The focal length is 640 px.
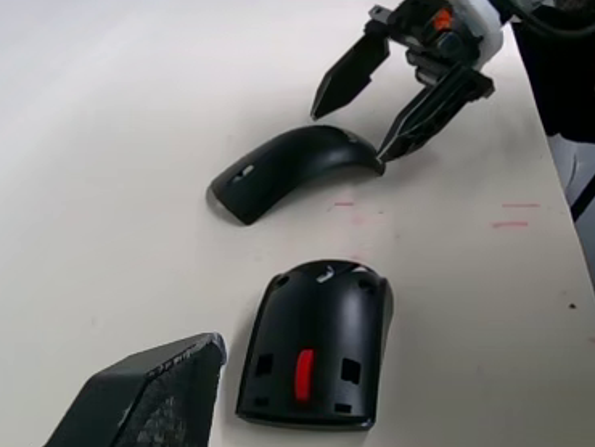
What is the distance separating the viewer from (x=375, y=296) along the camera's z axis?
281 millimetres

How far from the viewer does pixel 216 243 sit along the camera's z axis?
0.36 meters

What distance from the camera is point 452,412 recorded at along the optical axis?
0.813ft

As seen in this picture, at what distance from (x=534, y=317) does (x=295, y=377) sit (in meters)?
0.12

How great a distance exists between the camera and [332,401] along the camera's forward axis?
0.780 ft

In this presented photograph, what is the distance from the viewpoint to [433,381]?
262 millimetres

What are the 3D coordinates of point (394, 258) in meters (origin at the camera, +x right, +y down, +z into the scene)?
(0.052, 0.018, 0.334)

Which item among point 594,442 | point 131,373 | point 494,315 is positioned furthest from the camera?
point 494,315

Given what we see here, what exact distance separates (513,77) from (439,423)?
0.33 metres

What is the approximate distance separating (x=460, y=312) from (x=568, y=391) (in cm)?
6.4

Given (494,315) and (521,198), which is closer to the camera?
(494,315)

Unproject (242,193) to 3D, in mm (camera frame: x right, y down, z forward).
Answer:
(-31, -17, 376)

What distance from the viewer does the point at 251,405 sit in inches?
9.70

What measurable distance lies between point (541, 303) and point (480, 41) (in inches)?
6.87

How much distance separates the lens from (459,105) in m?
0.39

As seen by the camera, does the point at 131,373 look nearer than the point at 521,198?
Yes

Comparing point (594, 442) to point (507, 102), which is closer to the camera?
point (594, 442)

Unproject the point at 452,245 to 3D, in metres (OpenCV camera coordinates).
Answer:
(0.084, 0.012, 0.337)

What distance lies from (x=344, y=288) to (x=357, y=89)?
206 millimetres

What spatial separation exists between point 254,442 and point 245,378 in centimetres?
2.6

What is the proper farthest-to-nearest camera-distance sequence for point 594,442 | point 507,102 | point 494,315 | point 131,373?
point 507,102 > point 494,315 > point 594,442 > point 131,373

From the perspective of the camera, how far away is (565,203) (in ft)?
1.17

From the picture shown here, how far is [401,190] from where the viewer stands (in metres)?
0.39
